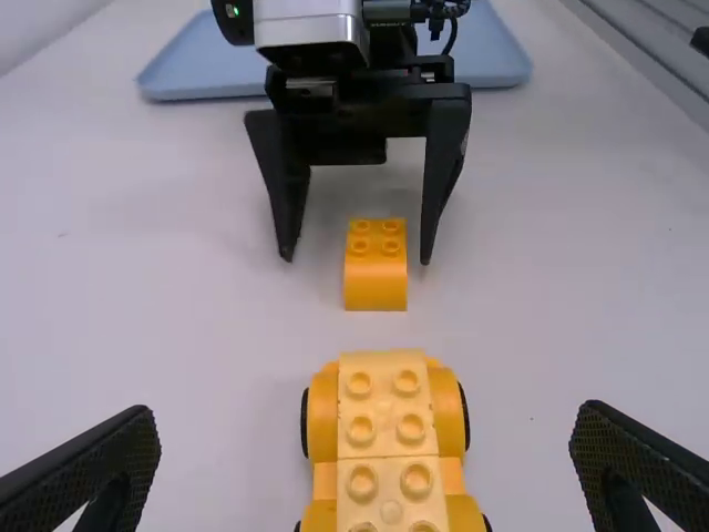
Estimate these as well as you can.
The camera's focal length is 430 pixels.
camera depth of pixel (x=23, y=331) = 22.3cm
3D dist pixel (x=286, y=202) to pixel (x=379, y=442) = 13.5cm
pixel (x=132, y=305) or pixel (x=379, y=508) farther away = pixel (x=132, y=305)
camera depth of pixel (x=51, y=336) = 22.1cm
